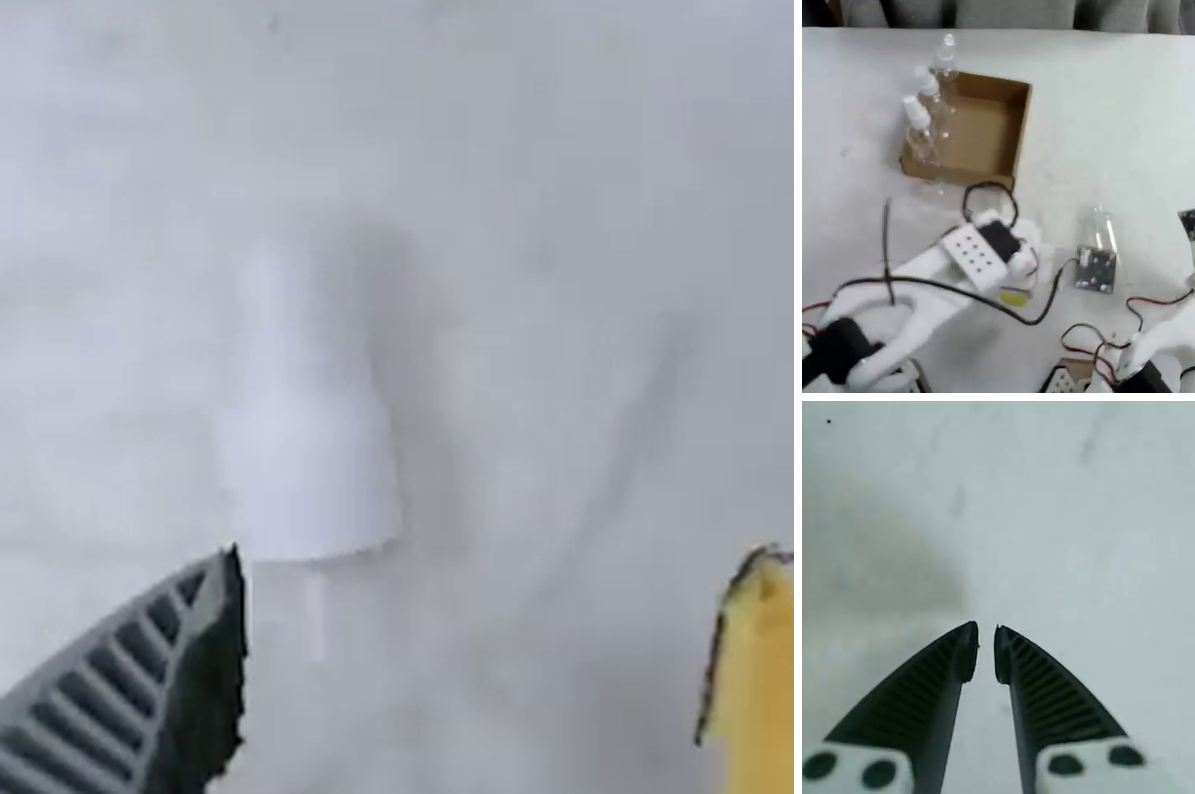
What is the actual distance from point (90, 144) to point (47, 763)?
0.099m

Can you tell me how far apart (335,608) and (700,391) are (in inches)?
2.42

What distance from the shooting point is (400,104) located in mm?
161

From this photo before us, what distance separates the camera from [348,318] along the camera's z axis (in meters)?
0.169

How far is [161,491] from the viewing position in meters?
0.182

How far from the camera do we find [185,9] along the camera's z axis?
16.4 centimetres

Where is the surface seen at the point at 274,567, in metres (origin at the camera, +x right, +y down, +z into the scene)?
(-0.018, 0.025, 0.181)

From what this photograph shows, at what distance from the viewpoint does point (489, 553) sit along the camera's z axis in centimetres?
17.4

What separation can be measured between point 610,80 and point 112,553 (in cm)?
10.0

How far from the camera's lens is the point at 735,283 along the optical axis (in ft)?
0.519

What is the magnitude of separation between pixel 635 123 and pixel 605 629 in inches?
2.74

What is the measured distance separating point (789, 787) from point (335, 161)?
0.100 meters

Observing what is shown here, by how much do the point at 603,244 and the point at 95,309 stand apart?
0.073 metres

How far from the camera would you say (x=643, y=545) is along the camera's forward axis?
0.169 meters

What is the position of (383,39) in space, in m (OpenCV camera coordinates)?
(-0.002, -0.047, 0.160)

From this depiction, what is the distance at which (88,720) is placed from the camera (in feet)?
0.340

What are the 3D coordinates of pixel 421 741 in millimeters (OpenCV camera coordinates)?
(4, 52, 184)

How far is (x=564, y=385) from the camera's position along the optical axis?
0.544 feet
